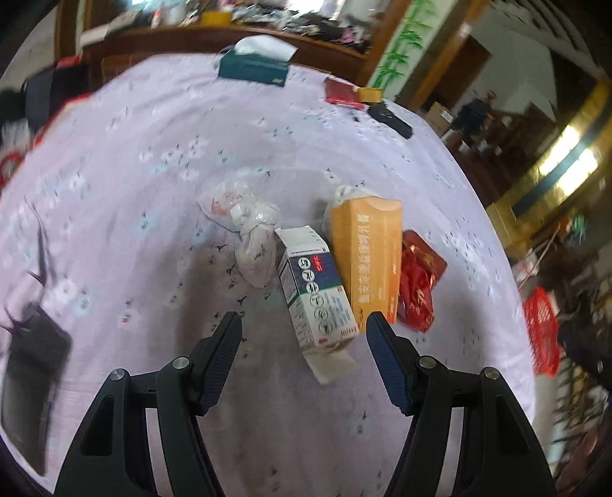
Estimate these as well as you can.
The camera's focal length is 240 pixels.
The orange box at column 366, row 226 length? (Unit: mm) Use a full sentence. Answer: The estimate for the length of the orange box at column 366, row 226 is 93 mm.
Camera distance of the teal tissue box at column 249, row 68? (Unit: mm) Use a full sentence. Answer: The z-distance from the camera to the teal tissue box at column 249, row 68 is 355 mm.
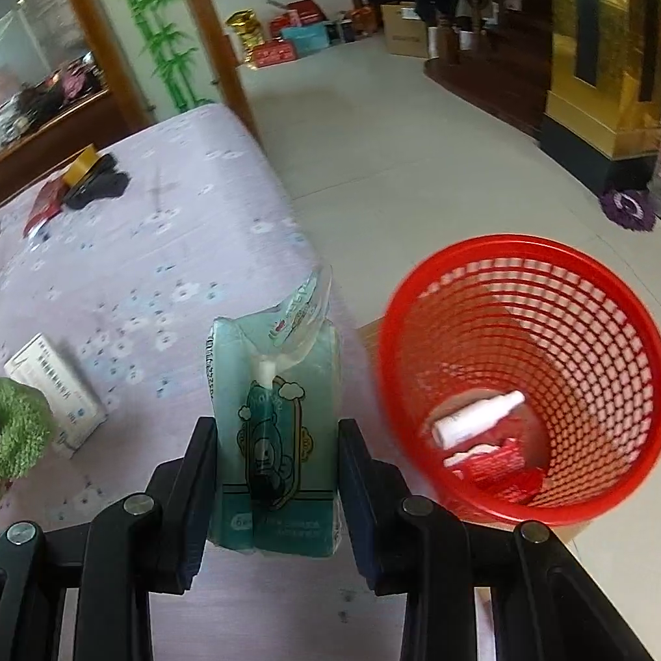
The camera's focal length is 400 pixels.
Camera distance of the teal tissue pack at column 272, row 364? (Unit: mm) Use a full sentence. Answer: The z-distance from the camera to the teal tissue pack at column 272, row 364 is 111 mm.
